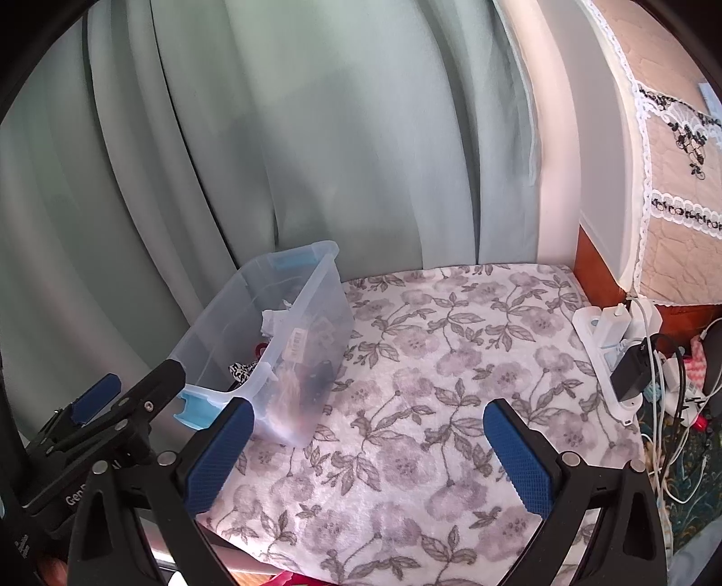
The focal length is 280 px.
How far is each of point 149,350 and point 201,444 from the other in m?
0.482

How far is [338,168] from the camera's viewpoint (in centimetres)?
41.2

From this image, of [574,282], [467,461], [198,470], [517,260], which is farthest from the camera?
[517,260]

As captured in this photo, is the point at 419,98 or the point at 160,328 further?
the point at 160,328

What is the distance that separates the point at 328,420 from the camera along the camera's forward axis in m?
0.379

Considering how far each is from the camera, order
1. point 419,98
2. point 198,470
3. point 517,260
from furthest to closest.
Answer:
point 517,260 > point 419,98 > point 198,470

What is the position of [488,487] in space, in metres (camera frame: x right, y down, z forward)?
(0.135, 0.187, 0.242)

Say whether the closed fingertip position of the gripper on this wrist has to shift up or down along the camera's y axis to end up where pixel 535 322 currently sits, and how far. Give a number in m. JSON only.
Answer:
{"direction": "up", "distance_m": 0.029}

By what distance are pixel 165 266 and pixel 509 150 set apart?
23.43 inches

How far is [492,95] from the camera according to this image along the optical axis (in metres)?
0.271

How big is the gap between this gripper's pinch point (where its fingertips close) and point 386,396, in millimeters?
266

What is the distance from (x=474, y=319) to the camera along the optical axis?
436 millimetres

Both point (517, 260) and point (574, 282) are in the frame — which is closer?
point (574, 282)

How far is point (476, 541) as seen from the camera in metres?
0.200

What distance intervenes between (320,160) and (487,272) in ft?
1.229

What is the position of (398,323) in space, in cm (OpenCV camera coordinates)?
(5.9, 1.0, 48.7)

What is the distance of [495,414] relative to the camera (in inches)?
3.86

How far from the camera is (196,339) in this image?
37.7 centimetres

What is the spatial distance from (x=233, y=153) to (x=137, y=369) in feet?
1.320

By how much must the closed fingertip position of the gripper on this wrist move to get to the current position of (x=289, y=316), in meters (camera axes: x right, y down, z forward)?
(-0.088, -0.038, 0.181)

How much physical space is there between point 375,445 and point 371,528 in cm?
11.0

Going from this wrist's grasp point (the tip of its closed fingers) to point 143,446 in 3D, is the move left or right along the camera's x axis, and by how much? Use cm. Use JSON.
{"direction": "left", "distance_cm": 8.6}

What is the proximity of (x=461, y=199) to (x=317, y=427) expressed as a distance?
42.6cm

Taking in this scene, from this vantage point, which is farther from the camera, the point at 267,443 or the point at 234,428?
the point at 267,443

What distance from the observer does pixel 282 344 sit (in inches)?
10.90

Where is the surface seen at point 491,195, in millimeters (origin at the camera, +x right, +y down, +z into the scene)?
(212, -206, 402)

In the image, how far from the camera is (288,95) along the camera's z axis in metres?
0.315
